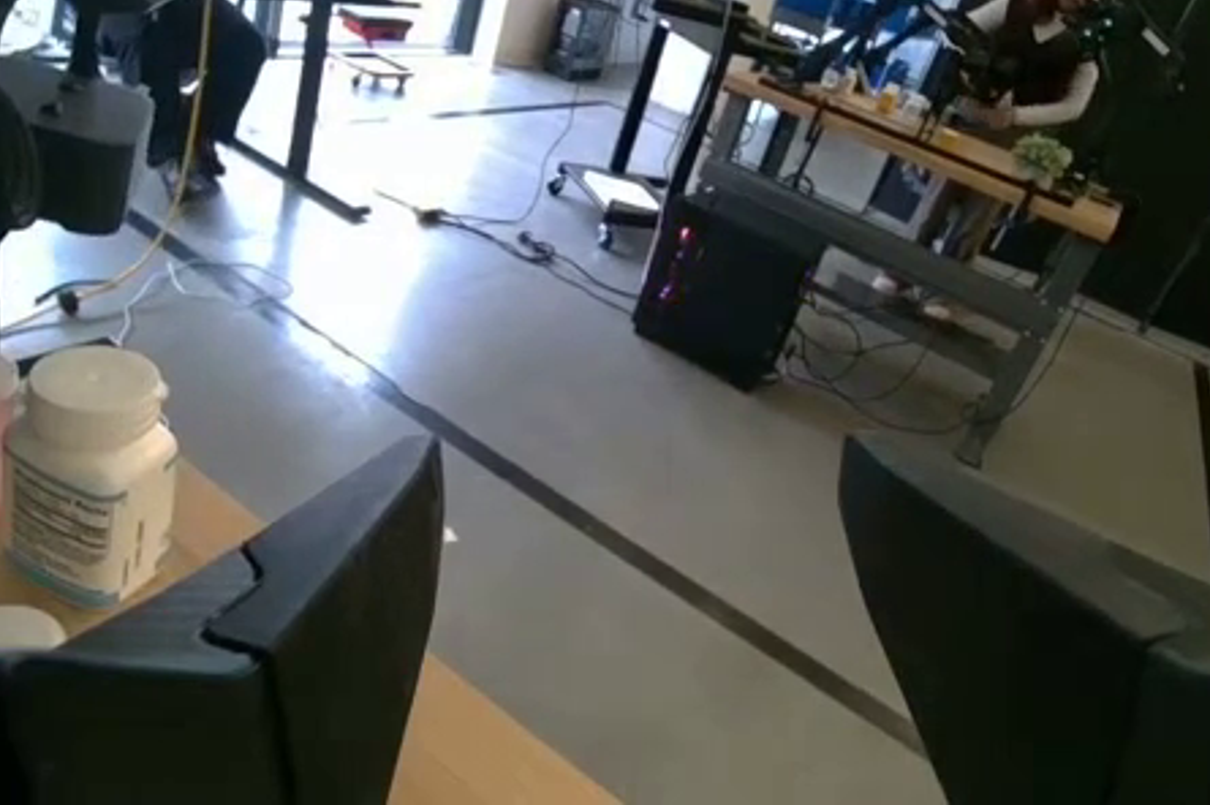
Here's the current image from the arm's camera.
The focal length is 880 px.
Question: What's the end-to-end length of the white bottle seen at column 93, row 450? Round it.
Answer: 9 centimetres

